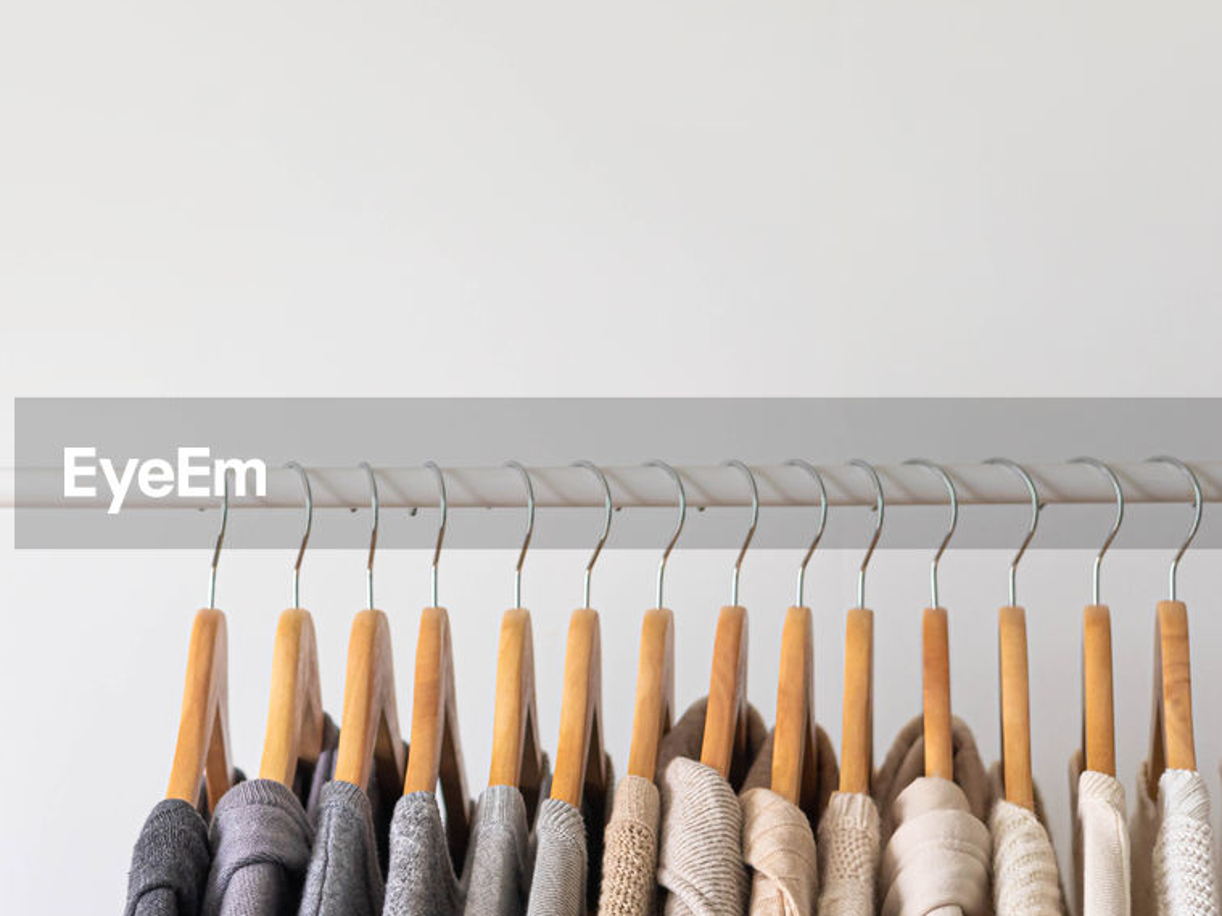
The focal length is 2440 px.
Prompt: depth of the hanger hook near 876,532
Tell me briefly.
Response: Looks like 1.58 m.

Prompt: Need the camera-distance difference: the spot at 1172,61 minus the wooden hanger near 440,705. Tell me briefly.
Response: By about 0.51 m.

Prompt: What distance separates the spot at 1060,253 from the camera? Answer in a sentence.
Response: It's about 2.07 m away.

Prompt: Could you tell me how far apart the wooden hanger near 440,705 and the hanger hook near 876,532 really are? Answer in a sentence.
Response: That's roughly 0.30 m.

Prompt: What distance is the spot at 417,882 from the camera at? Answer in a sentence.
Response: I'd say 1.45 m.

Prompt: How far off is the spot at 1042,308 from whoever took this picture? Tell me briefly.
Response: Close to 2.07 m.

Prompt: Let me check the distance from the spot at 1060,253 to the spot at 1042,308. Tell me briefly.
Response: About 0.05 m.

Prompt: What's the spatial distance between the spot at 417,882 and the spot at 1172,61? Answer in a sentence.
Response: I'd say 1.09 m.

